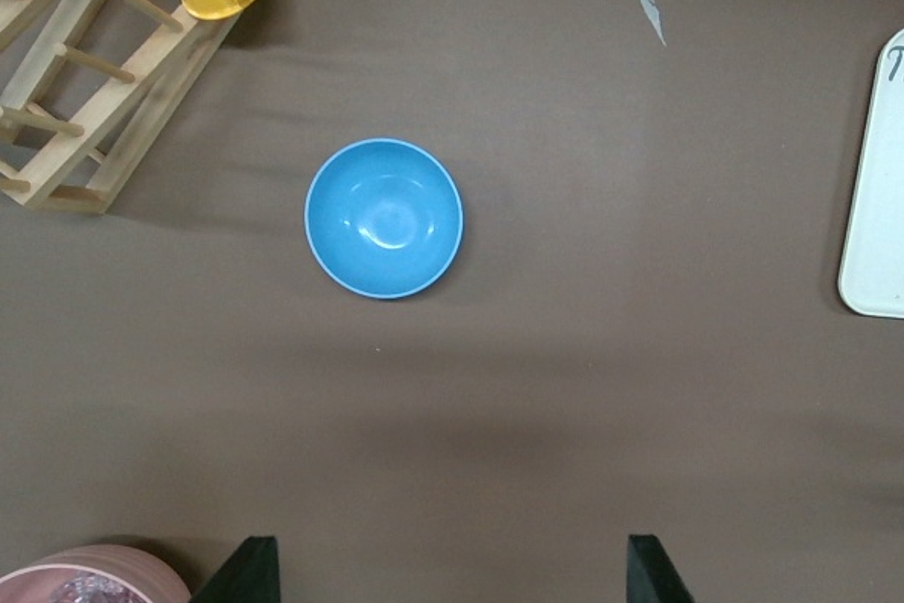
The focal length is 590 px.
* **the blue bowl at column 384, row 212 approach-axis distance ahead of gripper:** 39 centimeters
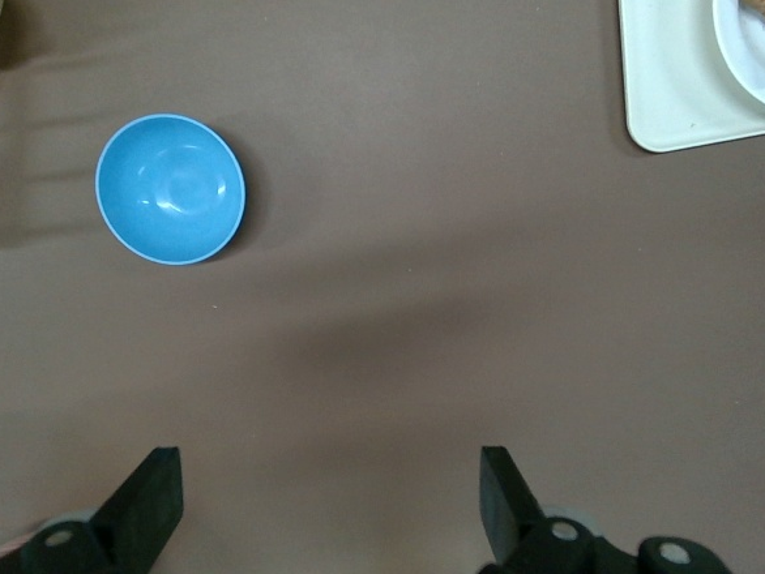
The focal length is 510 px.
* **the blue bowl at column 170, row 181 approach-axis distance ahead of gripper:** 34 centimeters
